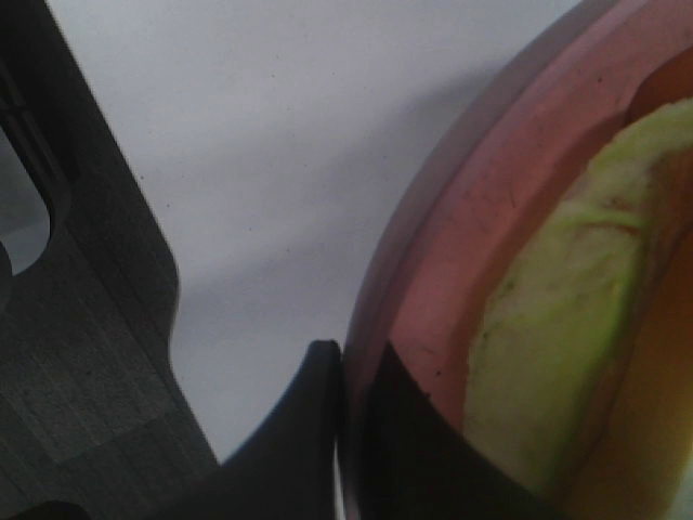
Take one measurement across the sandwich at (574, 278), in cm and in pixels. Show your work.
Real size: about 3.0 cm
Endpoints: (518, 254), (632, 303)
Apparent size = sqrt((632 - 518)^2 + (303 - 254)^2) = 124 px
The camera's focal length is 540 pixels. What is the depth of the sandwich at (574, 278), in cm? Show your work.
Distance = focal length * real size / apparent size = 540 * 3.0 / 124 = 13.1 cm
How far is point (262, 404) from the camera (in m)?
0.289
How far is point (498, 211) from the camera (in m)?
0.124
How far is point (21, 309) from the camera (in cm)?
97.1
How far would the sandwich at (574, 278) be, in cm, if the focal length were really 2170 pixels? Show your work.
Distance = focal length * real size / apparent size = 2170 * 3.0 / 124 = 52.5 cm
